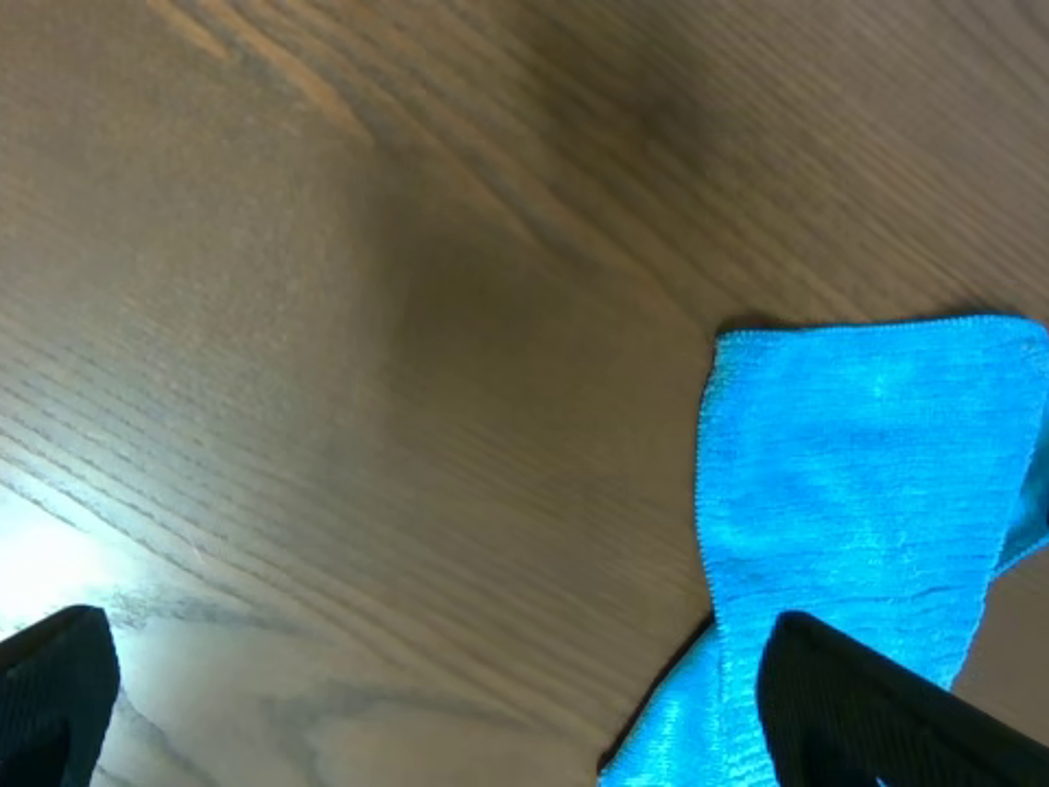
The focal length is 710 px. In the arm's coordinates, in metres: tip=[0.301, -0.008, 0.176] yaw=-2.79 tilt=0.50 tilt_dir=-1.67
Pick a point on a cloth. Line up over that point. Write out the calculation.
Cloth: at (890, 466)
Spot straight below the gripper: (320, 474)
Gap right in the picture ≈ 0.265 m
Gap up in the picture ≈ -0.001 m
Picture right, in the arm's axes = (cos(yaw), sin(yaw)) = (cos(-2.79), sin(-2.79)) = (-0.939, -0.344)
Picture up, in the arm's axes = (-sin(yaw), cos(yaw)) = (0.344, -0.939)
Move = gap right × picture right + gap up × picture up = 0.265 × (-0.939, -0.344) + (-0.001) × (0.344, -0.939) = (-0.249, -0.090) m
Goal = tip + move = (0.301, -0.008) + (-0.249, -0.090) = (0.052, -0.098) m
Length of the move = √((-0.249)² + (-0.090)²) = 0.265 m
Lined up to begin with (within 0.02 m)? 0.265 ≥ 0.02, so no
